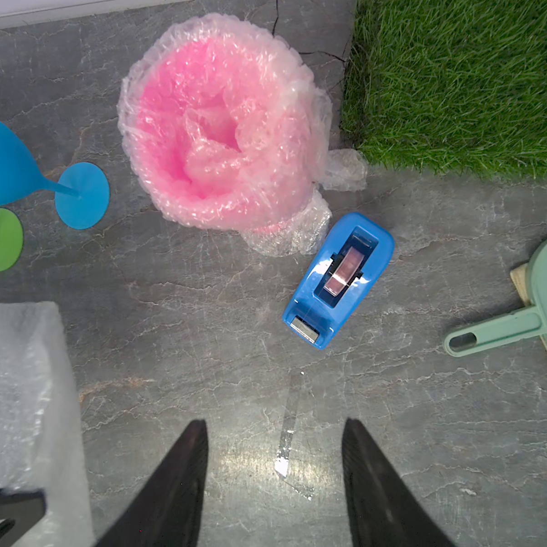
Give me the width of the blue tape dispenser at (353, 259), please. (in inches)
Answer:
2.0 inches
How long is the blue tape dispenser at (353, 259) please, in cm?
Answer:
10.9 centimetres
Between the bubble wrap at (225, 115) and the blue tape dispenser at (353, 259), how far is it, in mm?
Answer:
141 millimetres
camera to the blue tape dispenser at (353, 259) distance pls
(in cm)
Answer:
25.1 centimetres
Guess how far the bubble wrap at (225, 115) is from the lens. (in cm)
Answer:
18.0 centimetres
